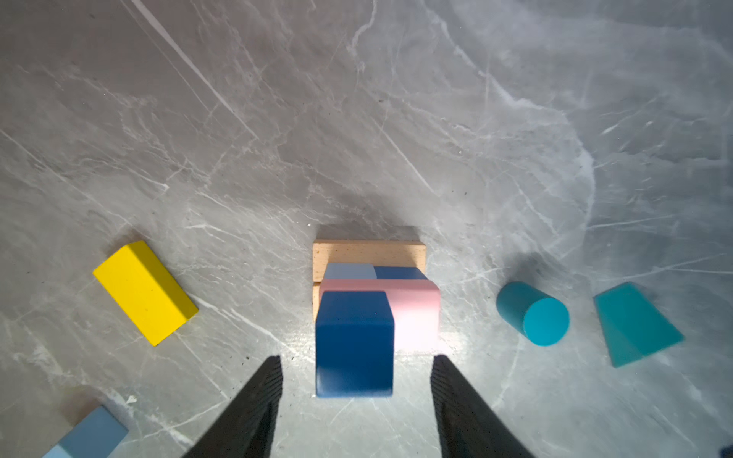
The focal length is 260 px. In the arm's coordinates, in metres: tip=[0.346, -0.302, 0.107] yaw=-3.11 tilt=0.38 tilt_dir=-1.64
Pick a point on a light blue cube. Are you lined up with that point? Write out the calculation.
Light blue cube: at (349, 271)
Spot straight below the gripper: (355, 368)
Offset right in the image: about 0.000 m
Offset up in the image: about 0.020 m
Image right, in the arm's axes = (cos(yaw), sin(yaw)) = (cos(-3.11), sin(-3.11)) = (-1.000, -0.032)
Image up, in the arm's axes = (-sin(yaw), cos(yaw)) = (0.032, -1.000)
Move = offset right * image right + offset up * image up = 0.000 * (-1.000, -0.032) + 0.020 * (0.032, -1.000) = (0.001, -0.020) m
New position = tip + move = (0.346, -0.302) + (0.001, -0.020) = (0.347, -0.322) m
Length of the move = sqrt(0.001^2 + (-0.020)^2) = 0.02002 m
Lined up (within 0.02 m)? 0.02002 >= 0.02, so no
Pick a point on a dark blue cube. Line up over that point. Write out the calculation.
Dark blue cube: at (354, 341)
Spot straight below the gripper: (355, 368)
Offset right in the image: about 0.000 m
Offset up in the image: about 0.010 m
Image right, in the arm's axes = (cos(yaw), sin(yaw)) = (cos(-3.11), sin(-3.11)) = (-1.000, -0.032)
Image up, in the arm's axes = (-sin(yaw), cos(yaw)) = (0.032, -1.000)
Move = offset right * image right + offset up * image up = 0.000 * (-1.000, -0.032) + 0.010 * (0.032, -1.000) = (0.000, -0.010) m
New position = tip + move = (0.346, -0.302) + (0.000, -0.010) = (0.346, -0.312) m
Length of the move = sqrt(0.000^2 + (-0.010)^2) = 0.010 m
Lined up before moving (within 0.02 m)? 0.010 < 0.02, so yes
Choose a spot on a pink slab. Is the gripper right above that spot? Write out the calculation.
Pink slab: at (416, 310)
Spot straight below the gripper: (355, 368)
Offset right in the image: about 0.032 m
Offset up in the image: about 0.009 m
Image right, in the arm's axes = (cos(yaw), sin(yaw)) = (cos(-3.11), sin(-3.11)) = (-1.000, -0.032)
Image up, in the arm's axes = (-sin(yaw), cos(yaw)) = (0.032, -1.000)
Move = offset right * image right + offset up * image up = 0.032 * (-1.000, -0.032) + 0.009 * (0.032, -1.000) = (-0.032, -0.010) m
New position = tip + move = (0.346, -0.302) + (-0.032, -0.010) = (0.314, -0.312) m
Length of the move = sqrt((-0.032)^2 + (-0.010)^2) = 0.034 m
Lined up (within 0.02 m)? 0.034 >= 0.02, so no
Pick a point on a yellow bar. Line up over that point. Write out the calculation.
Yellow bar: at (144, 292)
Spot straight below the gripper: (355, 368)
Offset right in the image: about -0.134 m
Offset up in the image: about 0.003 m
Image right, in the arm's axes = (cos(yaw), sin(yaw)) = (cos(-3.11), sin(-3.11)) = (-1.000, -0.032)
Image up, in the arm's axes = (-sin(yaw), cos(yaw)) = (0.032, -1.000)
Move = offset right * image right + offset up * image up = -0.134 * (-1.000, -0.032) + 0.003 * (0.032, -1.000) = (0.134, 0.001) m
New position = tip + move = (0.346, -0.302) + (0.134, 0.001) = (0.480, -0.301) m
Length of the move = sqrt(0.134^2 + 0.001^2) = 0.134 m
Lined up before moving (within 0.02 m)? 0.134 >= 0.02, so no
